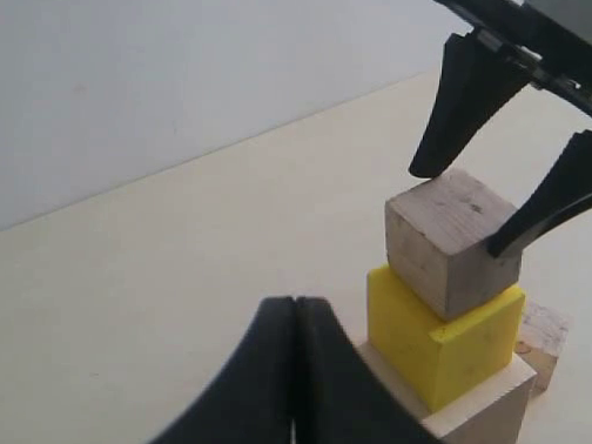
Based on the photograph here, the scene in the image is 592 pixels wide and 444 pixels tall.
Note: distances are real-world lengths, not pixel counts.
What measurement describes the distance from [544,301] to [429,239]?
261 mm

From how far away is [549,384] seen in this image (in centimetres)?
43.2

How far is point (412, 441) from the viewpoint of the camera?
71 mm

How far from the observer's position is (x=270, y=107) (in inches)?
28.11

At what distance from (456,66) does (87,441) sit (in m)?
0.362

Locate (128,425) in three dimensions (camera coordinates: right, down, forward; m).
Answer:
(-0.123, 0.149, 0.438)

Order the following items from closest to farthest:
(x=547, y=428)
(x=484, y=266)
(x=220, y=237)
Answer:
(x=484, y=266)
(x=547, y=428)
(x=220, y=237)

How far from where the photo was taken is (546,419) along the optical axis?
41.3 centimetres

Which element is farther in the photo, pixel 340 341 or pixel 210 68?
pixel 210 68

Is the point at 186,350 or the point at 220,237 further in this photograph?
the point at 220,237

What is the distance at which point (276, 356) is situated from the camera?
0.301 ft

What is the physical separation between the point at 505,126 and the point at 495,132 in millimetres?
20

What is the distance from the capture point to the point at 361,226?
1.903 feet

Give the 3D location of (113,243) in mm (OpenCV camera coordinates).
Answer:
(-186, 22, 592)

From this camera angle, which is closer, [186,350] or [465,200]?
[465,200]

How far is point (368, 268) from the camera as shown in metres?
0.535

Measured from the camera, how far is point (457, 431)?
33.2 centimetres

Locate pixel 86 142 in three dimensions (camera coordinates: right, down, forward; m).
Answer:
(-0.225, -0.085, 0.618)

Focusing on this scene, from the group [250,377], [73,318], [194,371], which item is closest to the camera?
[250,377]

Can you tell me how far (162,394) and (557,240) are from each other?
14.69 inches

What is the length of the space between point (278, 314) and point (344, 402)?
0.030 metres

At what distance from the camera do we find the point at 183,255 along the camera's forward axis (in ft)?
1.869

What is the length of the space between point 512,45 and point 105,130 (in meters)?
0.481
